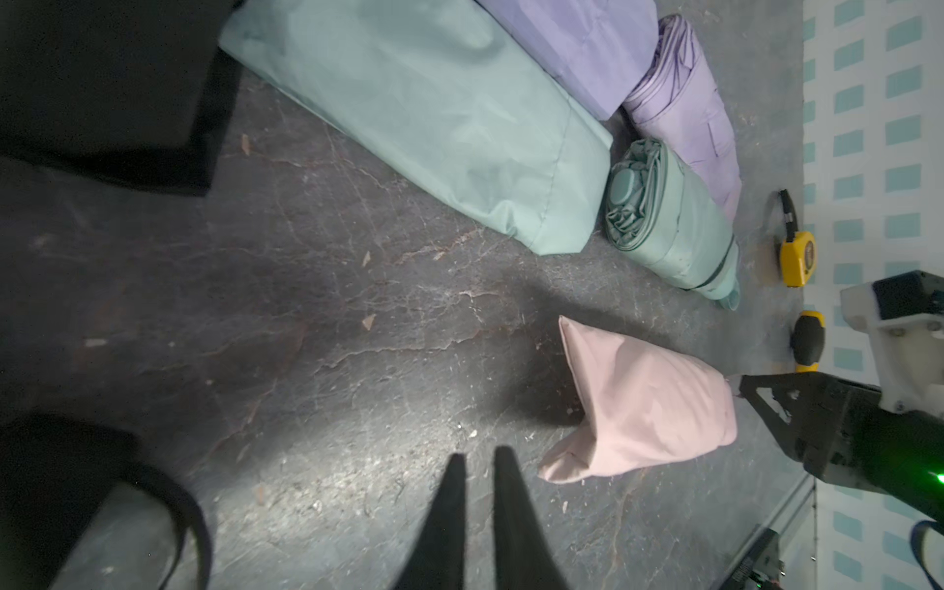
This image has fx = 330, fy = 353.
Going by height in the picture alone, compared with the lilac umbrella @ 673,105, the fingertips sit lower.
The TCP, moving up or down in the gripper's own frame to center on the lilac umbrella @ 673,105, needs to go 0.090 meters up.
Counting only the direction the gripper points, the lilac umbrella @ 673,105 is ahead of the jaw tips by 0.177 meters.
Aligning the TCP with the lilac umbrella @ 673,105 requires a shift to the right.
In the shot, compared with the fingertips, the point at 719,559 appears lower.
